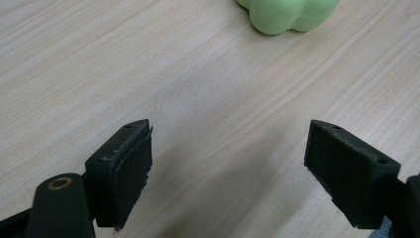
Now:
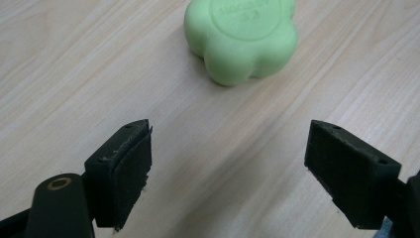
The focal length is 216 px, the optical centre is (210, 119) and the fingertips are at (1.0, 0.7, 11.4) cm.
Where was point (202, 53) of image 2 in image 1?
[249, 2]
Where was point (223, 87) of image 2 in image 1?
[263, 36]
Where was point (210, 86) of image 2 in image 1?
[251, 33]
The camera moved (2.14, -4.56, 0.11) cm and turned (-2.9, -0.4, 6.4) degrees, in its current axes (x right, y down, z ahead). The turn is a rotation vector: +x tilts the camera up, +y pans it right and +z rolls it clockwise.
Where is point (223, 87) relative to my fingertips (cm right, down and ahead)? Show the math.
Match in image 1: (263, 36)
Lens distortion: small
With the camera's turn undone = (263, 36) rotated by (2.9, 0.4, -6.4) degrees = (255, 17)
Disparity in y = 17 - 87 = -70 px
Pixels from centre = 17 - 119 = -102 px
Depth = (focal length * move down - pixels from centre * move ahead) / disparity = (216 * (-4.56) - (-102) * 0.11) / (-70) = (-984.96 - (-11.22)) / (-70) = -973.74 / (-70) = 13.9 cm
Right of the camera = (x - centre x) * depth / focal length = (223 - 210) * 13.9 / 216 = 0.8 cm
Down from the camera = (y - centre y) * depth / focal length = (87 - 119) * 13.9 / 216 = -2.1 cm
Offset = (right, down, depth) - fingertips = (0.8, -2.1, 13.9) - (1.0, 0.7, 11.4) = (-0.2, -2.8, 2.5) cm
If I closed now, would that point be between the fingertips? no
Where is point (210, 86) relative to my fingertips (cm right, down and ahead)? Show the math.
Match in image 1: (251, 33)
Lens distortion: small
With the camera's turn undone = (251, 33) rotated by (2.9, 0.4, -6.4) degrees = (243, 16)
Disparity in y = 16 - 86 = -70 px
Pixels from centre = 16 - 119 = -103 px
Depth = (focal length * move down - pixels from centre * move ahead) / disparity = (216 * (-4.56) - (-103) * 0.11) / (-70) = (-984.96 - (-11.33)) / (-70) = -973.63 / (-70) = 13.9 cm
Right of the camera = (x - centre x) * depth / focal length = (210 - 210) * 13.9 / 216 = 0.0 cm
Down from the camera = (y - centre y) * depth / focal length = (86 - 119) * 13.9 / 216 = -2.1 cm
Offset = (right, down, depth) - fingertips = (0.0, -2.1, 13.9) - (1.0, 0.7, 11.4) = (-1.0, -2.8, 2.5) cm
If I closed now, would that point be between the fingertips? no
